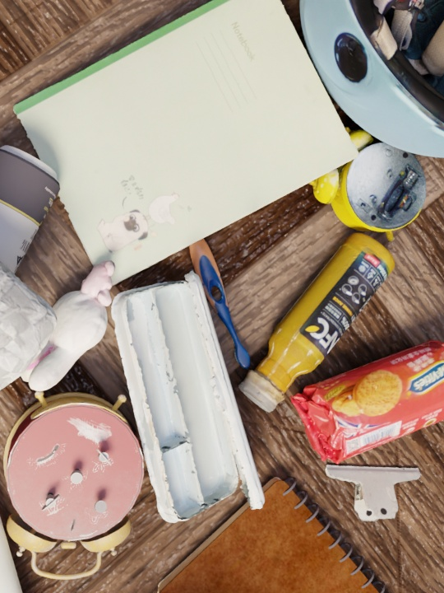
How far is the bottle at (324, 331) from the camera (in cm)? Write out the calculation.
Edge pixels: (379, 243), (252, 402)
Real span: about 19.1 cm
Span in the image = sqrt((379 - 252)^2 + (402 - 243)^2) = 203 px
Focal length: about 750 px
Depth = focal length * real span / span in the image = 750 * 19.1 / 203 = 70.6 cm
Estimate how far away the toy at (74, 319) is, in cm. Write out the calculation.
Edge pixels: (111, 286), (22, 377)
Real span: about 10.9 cm
Span in the image = sqrt((111 - 22)^2 + (377 - 286)^2) = 127 px
Depth = focal length * real span / span in the image = 750 * 10.9 / 127 = 64.4 cm
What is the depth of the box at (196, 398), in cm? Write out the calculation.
Edge pixels: (152, 285), (212, 506)
Real span: about 19.6 cm
Span in the image = sqrt((212 - 152)^2 + (506 - 285)^2) = 229 px
Depth = focal length * real span / span in the image = 750 * 19.6 / 229 = 64.2 cm
